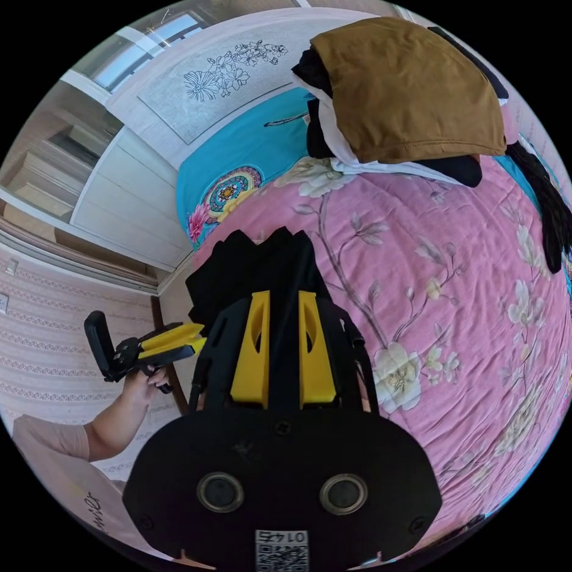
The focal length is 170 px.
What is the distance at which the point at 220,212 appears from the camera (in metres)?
0.35

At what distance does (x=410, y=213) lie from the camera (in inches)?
7.87

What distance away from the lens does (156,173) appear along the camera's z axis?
561 millimetres

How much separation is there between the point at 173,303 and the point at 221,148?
3.617 ft

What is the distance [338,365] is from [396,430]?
37 mm

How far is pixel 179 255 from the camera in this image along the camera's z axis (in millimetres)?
1056

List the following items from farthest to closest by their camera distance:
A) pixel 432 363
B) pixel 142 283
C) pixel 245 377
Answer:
pixel 142 283, pixel 432 363, pixel 245 377

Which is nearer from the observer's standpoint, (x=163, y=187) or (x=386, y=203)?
(x=386, y=203)

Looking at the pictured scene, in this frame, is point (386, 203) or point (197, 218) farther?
point (197, 218)

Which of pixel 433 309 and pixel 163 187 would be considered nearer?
pixel 433 309

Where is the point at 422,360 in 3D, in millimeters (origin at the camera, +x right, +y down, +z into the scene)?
(165, 88, 156)

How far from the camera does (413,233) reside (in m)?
0.19

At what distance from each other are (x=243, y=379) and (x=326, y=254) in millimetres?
198

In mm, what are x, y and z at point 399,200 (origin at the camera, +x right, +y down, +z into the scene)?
(173, -132, 211)

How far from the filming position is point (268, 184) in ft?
1.01

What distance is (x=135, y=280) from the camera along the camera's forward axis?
101.9 centimetres

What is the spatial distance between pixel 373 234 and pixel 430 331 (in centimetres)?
14.8

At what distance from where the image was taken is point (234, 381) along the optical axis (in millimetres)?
62

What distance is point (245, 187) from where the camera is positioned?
0.34 m

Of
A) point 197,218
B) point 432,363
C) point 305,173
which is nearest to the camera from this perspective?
point 432,363

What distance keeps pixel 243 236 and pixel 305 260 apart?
0.12 meters

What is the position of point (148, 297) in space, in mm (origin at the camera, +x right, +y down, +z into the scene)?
(-1078, 74, 1081)

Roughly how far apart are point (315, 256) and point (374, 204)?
12.6cm
